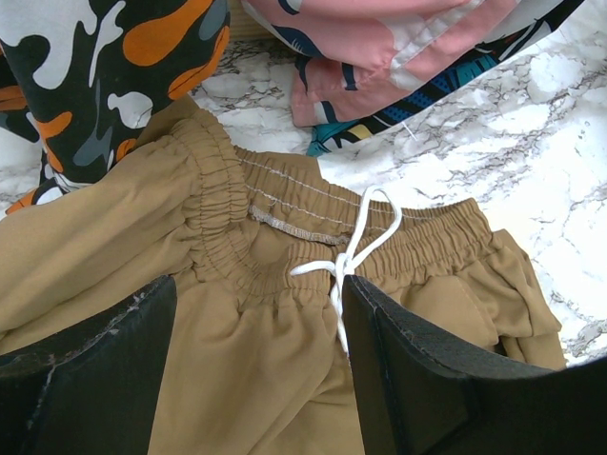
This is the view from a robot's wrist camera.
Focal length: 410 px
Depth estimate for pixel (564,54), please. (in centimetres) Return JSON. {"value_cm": 44.1}
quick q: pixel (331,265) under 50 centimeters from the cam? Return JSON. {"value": true}
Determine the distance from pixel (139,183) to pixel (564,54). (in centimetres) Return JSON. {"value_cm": 45.7}
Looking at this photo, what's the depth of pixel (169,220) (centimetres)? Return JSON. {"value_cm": 22.5}
